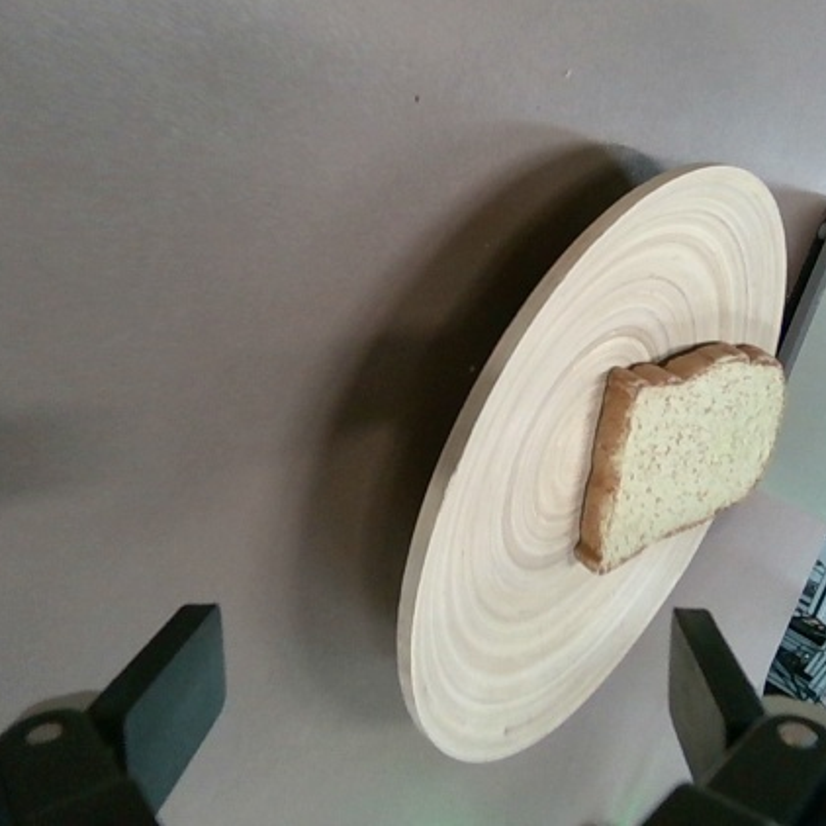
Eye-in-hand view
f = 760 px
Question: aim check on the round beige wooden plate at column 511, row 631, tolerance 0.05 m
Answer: no

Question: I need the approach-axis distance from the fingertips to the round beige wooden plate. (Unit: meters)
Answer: 0.196

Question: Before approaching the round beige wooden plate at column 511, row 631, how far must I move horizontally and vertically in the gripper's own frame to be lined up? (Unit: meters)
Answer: 0.019 right, 0.084 down

